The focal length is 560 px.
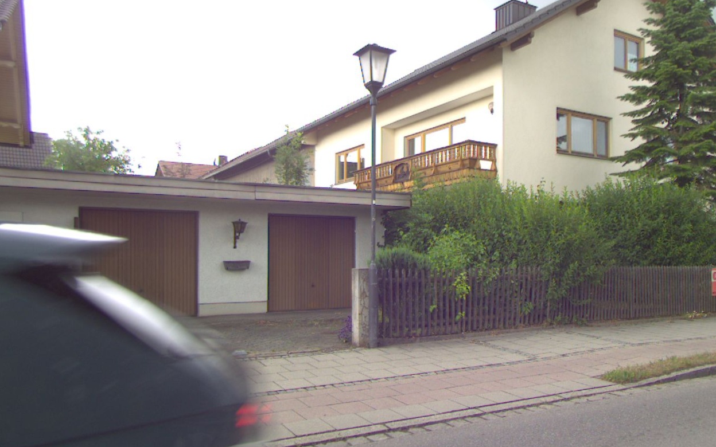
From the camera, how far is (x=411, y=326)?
8589mm

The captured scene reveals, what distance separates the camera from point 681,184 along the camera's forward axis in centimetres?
1281

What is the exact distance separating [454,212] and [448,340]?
14.0ft

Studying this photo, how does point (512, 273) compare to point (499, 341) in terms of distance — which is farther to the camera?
point (512, 273)

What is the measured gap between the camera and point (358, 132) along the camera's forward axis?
73.8 feet

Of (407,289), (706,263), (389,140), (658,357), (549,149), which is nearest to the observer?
(658,357)

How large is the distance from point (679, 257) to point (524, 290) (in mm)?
4017

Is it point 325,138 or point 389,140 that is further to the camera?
point 325,138

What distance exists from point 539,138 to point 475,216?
6.05 meters

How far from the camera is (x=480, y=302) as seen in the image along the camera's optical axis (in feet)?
30.3

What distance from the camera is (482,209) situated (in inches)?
465

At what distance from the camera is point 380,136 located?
21.3 m

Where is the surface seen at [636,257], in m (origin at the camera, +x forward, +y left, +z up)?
(12.90, -6.45, -0.75)

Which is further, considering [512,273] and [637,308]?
[637,308]

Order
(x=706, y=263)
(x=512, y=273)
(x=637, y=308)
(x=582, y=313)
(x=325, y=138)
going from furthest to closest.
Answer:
1. (x=325, y=138)
2. (x=706, y=263)
3. (x=637, y=308)
4. (x=582, y=313)
5. (x=512, y=273)

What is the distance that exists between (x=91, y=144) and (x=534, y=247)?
25.9m

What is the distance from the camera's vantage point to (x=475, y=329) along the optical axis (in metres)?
9.19

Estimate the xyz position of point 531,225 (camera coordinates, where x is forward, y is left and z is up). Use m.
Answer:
(10.39, -3.23, -0.04)

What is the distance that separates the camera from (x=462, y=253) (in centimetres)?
1010

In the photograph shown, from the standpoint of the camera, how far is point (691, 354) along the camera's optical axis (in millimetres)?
7299

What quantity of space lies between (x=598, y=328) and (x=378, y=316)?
3.79m

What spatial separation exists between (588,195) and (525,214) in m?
4.98

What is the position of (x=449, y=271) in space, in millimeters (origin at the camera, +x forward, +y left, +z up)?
(9078, -1495, -750)
